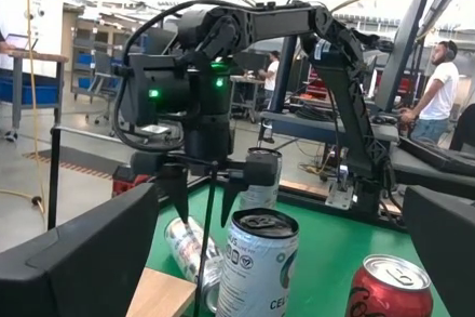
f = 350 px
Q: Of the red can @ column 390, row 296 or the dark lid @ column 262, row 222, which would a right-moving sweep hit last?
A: the red can
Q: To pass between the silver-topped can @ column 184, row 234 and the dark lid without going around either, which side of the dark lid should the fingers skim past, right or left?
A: left
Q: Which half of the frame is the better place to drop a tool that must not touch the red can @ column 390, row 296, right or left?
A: left
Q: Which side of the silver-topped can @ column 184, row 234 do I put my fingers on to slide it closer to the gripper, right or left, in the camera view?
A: left
